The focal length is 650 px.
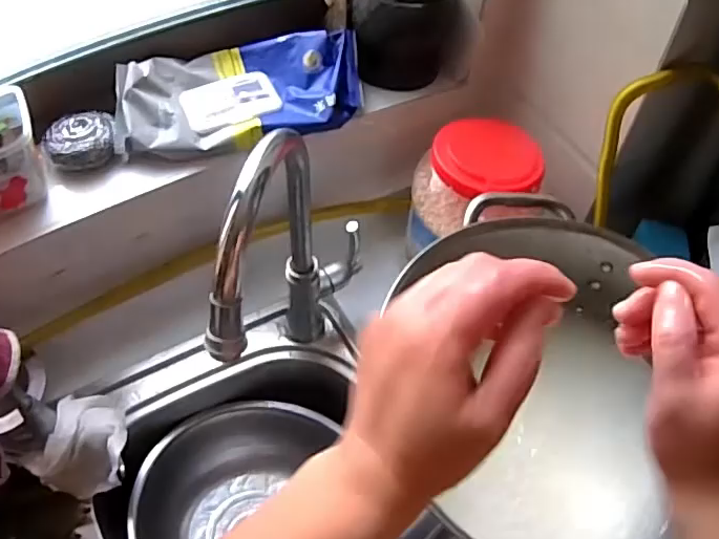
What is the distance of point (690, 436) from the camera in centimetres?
26.4

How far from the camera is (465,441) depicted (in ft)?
0.818

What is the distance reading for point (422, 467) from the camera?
0.254 m

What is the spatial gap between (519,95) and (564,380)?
1.048 feet

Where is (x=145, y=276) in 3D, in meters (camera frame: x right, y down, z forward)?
(-0.226, 0.006, 0.660)

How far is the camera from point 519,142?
637 mm

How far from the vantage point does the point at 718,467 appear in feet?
0.877

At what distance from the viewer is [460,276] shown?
26.3cm

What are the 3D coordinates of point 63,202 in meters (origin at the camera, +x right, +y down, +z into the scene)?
(-0.293, -0.071, 0.595)

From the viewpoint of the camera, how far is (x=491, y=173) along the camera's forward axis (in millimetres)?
613

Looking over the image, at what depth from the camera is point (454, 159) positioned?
624mm

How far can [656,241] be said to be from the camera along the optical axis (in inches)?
26.37

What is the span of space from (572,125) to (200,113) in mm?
403

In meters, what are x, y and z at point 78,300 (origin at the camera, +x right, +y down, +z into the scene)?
(-0.290, 0.028, 0.625)
